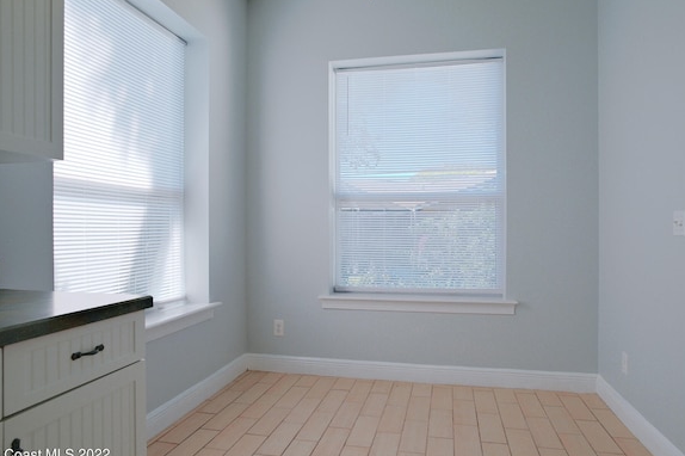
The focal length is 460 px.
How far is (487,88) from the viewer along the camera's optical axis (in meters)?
3.25

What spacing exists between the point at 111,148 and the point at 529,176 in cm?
253

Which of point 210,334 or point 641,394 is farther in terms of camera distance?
point 210,334

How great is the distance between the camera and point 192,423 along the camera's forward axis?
2.59 metres

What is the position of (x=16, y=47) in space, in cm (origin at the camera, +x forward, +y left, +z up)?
(132, 94, 52)

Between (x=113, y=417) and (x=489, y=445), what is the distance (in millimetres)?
1815

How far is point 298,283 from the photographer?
3451mm

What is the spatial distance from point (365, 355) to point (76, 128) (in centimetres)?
232

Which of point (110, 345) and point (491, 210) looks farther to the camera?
point (491, 210)

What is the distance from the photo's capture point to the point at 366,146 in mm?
3441

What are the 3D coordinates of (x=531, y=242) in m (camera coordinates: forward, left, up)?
(3.10, -1.26, -0.10)

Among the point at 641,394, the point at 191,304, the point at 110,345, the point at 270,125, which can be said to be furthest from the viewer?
the point at 270,125

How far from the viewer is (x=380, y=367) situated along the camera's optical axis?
10.9 feet

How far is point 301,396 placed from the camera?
3.00m

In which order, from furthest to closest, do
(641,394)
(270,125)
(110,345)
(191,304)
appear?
(270,125) → (191,304) → (641,394) → (110,345)

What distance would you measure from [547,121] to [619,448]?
1.94 metres

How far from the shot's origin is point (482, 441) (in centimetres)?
238

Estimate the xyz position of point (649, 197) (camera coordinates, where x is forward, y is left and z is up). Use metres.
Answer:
(2.30, -1.52, 0.15)

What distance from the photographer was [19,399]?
99 centimetres

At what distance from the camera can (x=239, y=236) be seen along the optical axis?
342cm

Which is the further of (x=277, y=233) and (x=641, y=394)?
(x=277, y=233)

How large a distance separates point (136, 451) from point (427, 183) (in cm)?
251

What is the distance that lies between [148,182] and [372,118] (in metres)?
1.65
